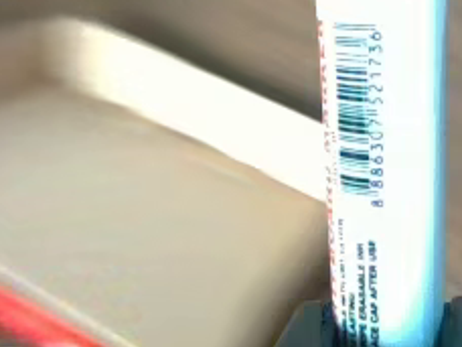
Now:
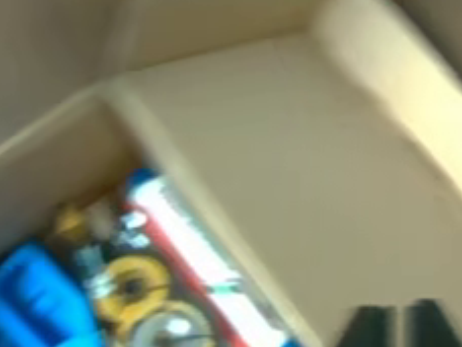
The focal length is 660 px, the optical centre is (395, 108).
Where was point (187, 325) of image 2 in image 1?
out of view
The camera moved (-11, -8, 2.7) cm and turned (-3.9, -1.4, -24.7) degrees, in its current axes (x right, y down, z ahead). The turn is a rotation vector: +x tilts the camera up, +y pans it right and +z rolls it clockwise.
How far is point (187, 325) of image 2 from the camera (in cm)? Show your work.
Match in image 1: out of view, so can't triangulate
Depth by eye ≈ 28.0 cm
